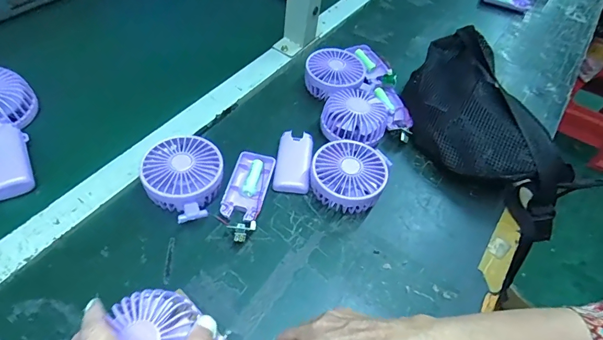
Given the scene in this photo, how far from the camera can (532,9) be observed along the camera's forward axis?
830 millimetres

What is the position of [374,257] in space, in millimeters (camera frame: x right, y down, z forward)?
(80, 96, 418)

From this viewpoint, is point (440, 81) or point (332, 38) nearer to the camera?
point (440, 81)

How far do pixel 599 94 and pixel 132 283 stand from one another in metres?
2.216

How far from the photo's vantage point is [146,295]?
1.064 feet

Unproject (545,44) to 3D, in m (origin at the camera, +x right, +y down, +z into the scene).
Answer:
(0.479, -0.247, 0.749)

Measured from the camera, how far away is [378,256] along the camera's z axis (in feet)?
1.377

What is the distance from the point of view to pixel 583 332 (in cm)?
30.4

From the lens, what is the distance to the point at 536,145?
0.440 metres

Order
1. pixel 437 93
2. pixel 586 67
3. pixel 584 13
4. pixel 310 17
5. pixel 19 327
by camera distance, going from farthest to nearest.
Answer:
1. pixel 586 67
2. pixel 584 13
3. pixel 310 17
4. pixel 437 93
5. pixel 19 327

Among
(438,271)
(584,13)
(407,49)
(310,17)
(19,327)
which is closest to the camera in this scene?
(19,327)

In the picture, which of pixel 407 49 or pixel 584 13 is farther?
pixel 584 13

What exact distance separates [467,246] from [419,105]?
0.663ft

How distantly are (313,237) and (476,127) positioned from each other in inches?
9.60

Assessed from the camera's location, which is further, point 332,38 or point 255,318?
point 332,38

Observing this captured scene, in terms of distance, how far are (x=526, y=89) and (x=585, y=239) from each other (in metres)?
1.126

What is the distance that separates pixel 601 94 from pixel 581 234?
0.833 meters

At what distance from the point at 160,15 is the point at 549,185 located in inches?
29.68

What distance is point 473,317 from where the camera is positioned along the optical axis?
303 mm

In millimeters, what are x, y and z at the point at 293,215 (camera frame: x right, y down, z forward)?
(-9, 53, 442)

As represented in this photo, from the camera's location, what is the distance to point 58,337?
338 mm

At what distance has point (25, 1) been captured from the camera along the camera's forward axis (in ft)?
2.110

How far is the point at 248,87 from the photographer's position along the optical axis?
565mm
